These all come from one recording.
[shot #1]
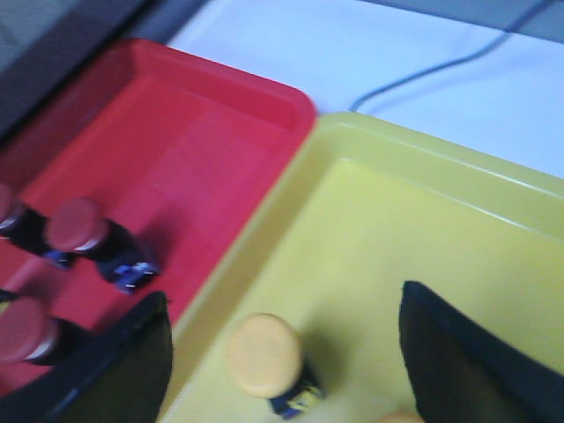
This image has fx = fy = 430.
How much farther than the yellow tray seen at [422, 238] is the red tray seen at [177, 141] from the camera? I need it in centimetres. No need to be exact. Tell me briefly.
11 cm behind.
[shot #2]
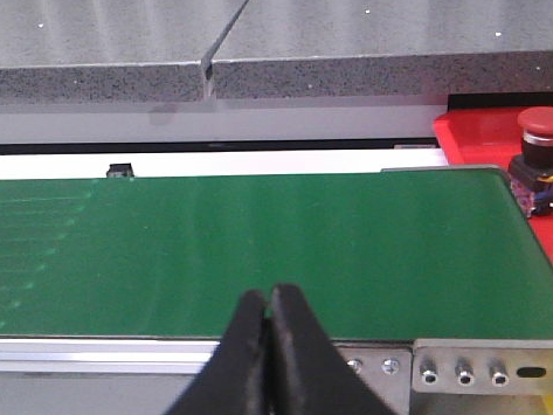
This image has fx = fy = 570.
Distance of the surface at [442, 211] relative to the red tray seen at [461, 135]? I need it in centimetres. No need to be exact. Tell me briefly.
They're about 23 cm apart.
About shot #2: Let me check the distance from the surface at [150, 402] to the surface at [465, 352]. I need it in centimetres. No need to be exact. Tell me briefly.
Around 15 cm.
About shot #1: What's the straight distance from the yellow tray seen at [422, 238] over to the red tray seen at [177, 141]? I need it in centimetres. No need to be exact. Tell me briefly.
They're about 23 cm apart.
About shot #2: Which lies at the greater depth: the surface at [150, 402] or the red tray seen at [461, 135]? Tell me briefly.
I'd go with the red tray seen at [461, 135].
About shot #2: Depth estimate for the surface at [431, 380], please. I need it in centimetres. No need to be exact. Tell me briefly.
Depth: 25 cm.
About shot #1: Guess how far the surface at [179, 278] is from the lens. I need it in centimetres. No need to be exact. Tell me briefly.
It's about 32 cm away.
